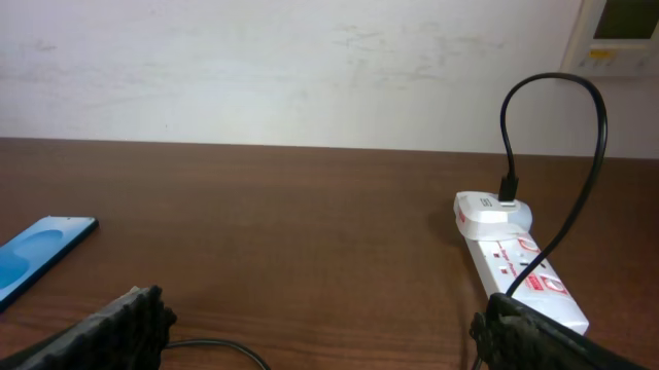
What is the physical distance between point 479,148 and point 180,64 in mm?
558

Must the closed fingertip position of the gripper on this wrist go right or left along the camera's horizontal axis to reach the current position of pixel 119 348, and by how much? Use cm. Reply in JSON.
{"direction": "left", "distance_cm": 4.7}

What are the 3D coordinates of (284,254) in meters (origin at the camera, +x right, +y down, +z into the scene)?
(-0.046, 0.078, 0.371)

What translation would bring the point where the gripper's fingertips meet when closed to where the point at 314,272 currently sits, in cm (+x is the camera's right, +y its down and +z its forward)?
(-1.2, 5.8, 25.2)

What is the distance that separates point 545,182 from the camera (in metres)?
0.525

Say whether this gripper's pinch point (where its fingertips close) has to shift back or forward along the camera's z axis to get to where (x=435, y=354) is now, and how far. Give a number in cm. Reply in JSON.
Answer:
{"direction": "forward", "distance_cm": 17.3}

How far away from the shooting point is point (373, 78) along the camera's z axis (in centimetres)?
56.9

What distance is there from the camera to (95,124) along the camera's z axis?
0.653m

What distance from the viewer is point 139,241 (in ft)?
1.280

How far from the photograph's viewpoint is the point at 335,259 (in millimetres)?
365

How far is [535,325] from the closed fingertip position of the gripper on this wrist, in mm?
51

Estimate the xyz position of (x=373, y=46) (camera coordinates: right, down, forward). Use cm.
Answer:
(7.6, -22.4, 54.5)

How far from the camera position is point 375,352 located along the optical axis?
269 millimetres

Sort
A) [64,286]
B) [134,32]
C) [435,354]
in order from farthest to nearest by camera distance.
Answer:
1. [134,32]
2. [64,286]
3. [435,354]

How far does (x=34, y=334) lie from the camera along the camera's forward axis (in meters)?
0.281

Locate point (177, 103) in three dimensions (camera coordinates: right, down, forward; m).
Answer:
(-0.277, -0.150, 0.619)

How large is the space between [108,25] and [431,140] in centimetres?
59.7

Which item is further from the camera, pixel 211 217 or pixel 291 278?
pixel 211 217

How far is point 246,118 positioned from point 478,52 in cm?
41.3

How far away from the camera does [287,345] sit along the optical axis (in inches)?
10.75

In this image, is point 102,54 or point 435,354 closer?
point 435,354

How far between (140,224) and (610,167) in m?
0.749

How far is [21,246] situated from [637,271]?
2.200ft

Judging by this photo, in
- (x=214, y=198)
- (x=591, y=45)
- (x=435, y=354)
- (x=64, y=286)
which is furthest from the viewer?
(x=591, y=45)

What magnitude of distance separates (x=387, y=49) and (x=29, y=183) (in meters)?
0.602

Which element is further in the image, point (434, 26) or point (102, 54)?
point (102, 54)

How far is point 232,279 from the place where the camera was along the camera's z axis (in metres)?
0.339
